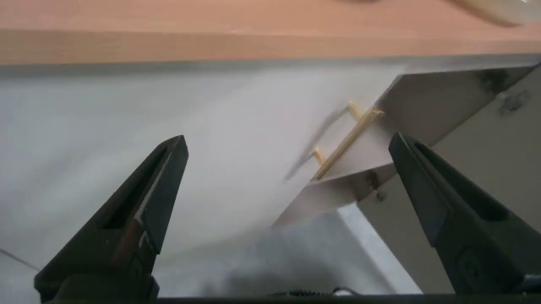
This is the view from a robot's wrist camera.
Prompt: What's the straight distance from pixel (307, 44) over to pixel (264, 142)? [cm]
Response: My estimate is 12.7 cm.

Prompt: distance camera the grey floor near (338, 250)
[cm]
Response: Approximately 93.6 cm.

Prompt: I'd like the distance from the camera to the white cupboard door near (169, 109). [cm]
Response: The camera is 17.5 cm from the white cupboard door near (169, 109).

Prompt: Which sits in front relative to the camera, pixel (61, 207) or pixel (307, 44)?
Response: It looks like pixel (307, 44) is nearer.

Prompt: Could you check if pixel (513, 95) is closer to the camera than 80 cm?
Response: yes

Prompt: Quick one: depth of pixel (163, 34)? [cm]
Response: Somewhere near 11.5 cm.

